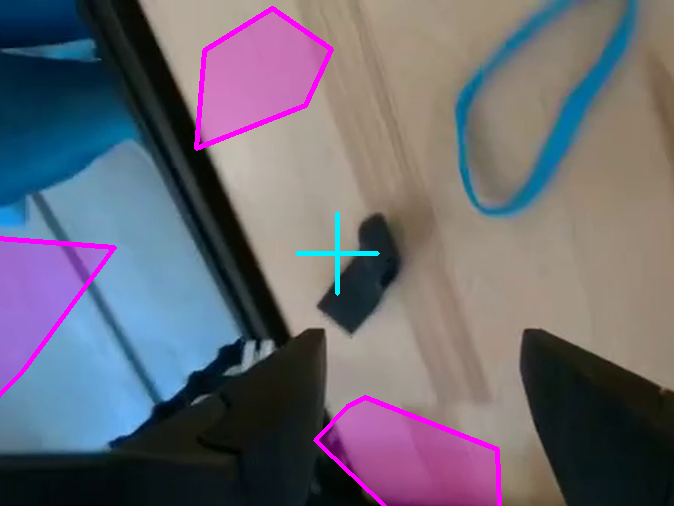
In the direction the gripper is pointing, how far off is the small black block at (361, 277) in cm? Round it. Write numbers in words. Nine centimetres
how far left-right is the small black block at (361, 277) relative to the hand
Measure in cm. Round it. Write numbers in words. Two centimetres to the left
